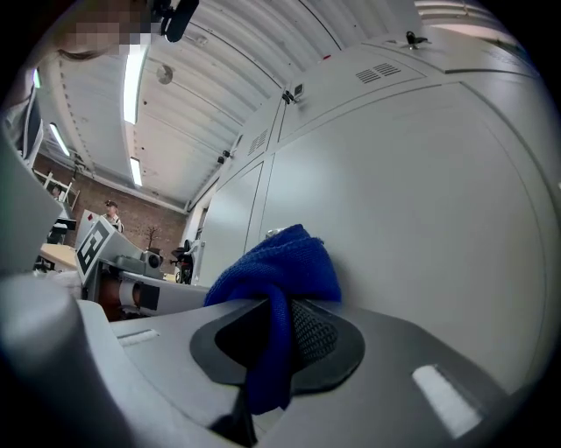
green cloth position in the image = Not visible
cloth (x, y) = (x=279, y=271)
